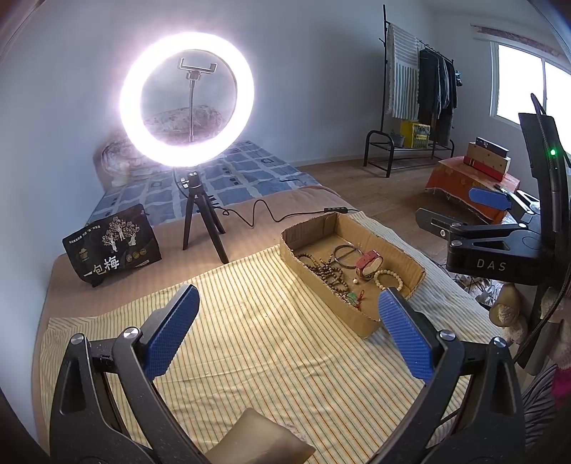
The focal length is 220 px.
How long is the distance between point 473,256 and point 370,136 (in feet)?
6.784

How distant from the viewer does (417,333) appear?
0.069 m

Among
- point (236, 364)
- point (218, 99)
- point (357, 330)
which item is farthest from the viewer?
point (218, 99)

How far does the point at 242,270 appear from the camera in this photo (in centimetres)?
44.9

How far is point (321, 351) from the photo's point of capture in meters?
0.296

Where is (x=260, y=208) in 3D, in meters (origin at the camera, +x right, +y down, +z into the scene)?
(-0.079, -0.052, 0.671)

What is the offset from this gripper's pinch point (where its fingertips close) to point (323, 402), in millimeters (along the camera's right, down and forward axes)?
(52, 207, 96)

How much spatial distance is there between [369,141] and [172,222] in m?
1.900

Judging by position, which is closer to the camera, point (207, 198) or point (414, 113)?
point (207, 198)

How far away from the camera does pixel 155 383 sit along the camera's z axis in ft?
0.744

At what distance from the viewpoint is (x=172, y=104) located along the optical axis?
318 mm

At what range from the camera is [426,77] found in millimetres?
1490

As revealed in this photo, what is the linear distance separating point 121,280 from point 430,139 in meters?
2.837

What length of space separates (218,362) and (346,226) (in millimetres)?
392

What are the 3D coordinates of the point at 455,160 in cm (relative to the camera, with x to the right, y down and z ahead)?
(145.6, -55.5, 141.4)

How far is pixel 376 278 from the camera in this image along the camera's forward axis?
402 millimetres

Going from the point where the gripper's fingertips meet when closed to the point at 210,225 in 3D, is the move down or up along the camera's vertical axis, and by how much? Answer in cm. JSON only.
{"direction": "up", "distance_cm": 3.4}

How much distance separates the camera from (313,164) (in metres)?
2.051

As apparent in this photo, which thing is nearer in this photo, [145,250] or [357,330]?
[357,330]

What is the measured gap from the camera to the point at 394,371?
0.252 m

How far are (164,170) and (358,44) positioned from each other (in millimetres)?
2089

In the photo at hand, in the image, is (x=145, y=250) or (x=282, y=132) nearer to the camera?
(x=145, y=250)

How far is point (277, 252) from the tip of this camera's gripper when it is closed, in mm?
365

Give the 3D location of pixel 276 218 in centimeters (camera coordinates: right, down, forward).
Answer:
(-2.7, -1.9, 62.2)

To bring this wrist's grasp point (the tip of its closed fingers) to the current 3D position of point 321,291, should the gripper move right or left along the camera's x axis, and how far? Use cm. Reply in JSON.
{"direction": "right", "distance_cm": 6.0}

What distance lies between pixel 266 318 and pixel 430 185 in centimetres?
170.7

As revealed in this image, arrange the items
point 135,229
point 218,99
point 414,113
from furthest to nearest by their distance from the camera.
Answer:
point 414,113
point 135,229
point 218,99
